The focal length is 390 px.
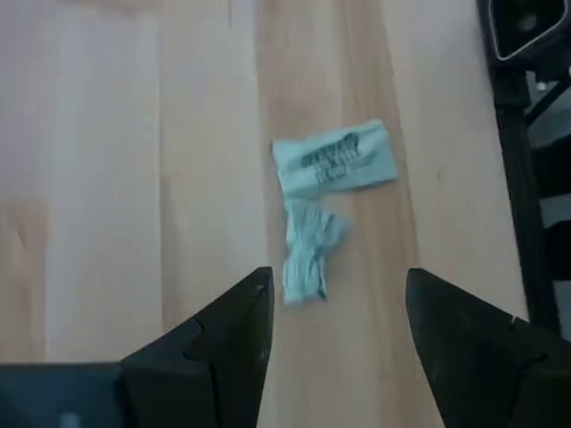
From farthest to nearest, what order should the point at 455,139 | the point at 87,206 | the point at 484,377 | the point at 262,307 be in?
the point at 455,139
the point at 87,206
the point at 262,307
the point at 484,377

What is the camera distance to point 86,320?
158 mm

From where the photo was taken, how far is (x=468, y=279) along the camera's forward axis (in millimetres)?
195

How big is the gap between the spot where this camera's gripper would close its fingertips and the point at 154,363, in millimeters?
62

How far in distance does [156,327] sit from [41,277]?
0.161 ft

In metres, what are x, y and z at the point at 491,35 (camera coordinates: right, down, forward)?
(0.120, -0.104, 0.216)

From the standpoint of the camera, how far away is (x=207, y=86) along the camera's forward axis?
186 mm

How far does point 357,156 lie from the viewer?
7.54 inches

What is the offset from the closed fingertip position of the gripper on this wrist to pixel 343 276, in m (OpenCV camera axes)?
(0.011, 0.010, 0.073)

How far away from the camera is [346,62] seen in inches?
8.02

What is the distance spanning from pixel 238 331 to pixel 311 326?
111 millimetres

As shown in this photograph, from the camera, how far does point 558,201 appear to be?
216 mm

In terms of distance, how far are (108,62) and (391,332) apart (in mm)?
182

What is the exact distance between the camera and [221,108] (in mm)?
185

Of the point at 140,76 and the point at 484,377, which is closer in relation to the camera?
the point at 484,377

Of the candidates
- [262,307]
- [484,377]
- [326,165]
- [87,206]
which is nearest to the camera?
[484,377]

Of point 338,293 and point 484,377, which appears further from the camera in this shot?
point 338,293

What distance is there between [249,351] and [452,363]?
42 millimetres

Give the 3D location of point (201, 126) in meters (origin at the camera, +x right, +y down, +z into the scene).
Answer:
(-0.039, -0.041, 0.181)

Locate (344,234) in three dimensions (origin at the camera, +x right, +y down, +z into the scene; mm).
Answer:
(29, 10, 185)

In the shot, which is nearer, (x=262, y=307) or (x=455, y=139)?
(x=262, y=307)

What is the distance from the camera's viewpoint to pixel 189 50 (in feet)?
0.61

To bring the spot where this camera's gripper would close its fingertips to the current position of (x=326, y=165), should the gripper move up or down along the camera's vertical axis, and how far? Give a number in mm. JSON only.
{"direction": "up", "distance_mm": 44}

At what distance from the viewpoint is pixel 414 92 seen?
209mm

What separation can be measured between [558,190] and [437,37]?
11.5 cm

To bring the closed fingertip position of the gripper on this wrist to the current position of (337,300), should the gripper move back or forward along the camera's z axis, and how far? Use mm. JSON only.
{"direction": "forward", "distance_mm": 71}

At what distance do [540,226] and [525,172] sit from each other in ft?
0.10
